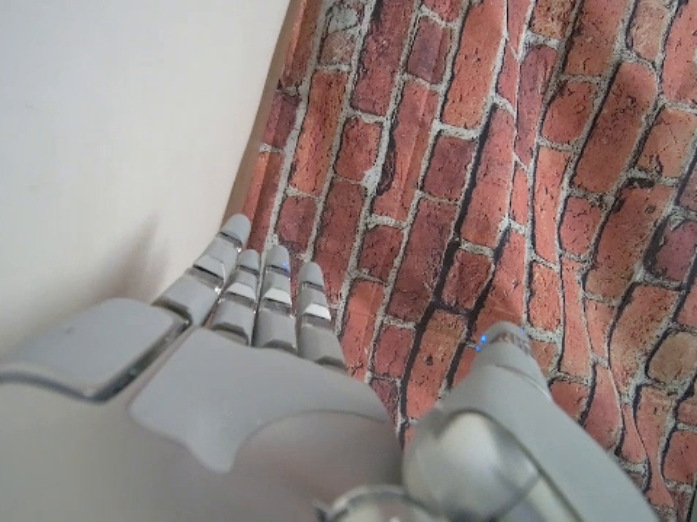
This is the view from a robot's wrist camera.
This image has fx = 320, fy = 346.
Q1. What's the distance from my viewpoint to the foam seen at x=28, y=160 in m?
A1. Approx. 0.094 m.

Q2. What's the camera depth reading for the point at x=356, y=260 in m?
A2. Approx. 0.537 m.

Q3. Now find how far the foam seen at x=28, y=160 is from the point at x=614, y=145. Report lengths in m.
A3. Approx. 0.724 m.

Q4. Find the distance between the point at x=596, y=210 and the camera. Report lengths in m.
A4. Approx. 0.599 m.

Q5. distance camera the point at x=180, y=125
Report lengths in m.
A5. Approx. 0.192 m.

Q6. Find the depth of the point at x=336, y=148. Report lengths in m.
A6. Approx. 0.521 m.

